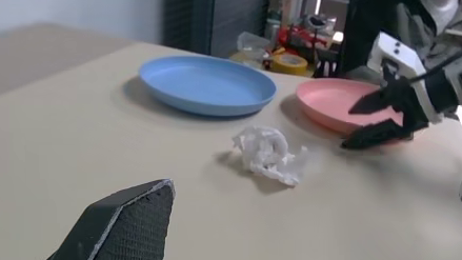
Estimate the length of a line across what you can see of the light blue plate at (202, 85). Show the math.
Physical size ~ 18.3 cm
Opposite edges: (140, 75), (272, 97)
Apparent size = sqrt((272 - 140)**2 + (97 - 75)**2) = 134 px
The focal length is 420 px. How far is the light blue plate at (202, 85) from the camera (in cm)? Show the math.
Distance from the camera = focal length * physical size / apparent size = 420 * 18.3 / 134 = 57.4 cm
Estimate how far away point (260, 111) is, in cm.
57.5
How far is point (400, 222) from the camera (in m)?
0.392
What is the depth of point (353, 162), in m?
0.483
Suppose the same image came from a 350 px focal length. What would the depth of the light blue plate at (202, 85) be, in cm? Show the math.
Distance from the camera = focal length * physical size / apparent size = 350 * 18.3 / 134 = 47.8 cm
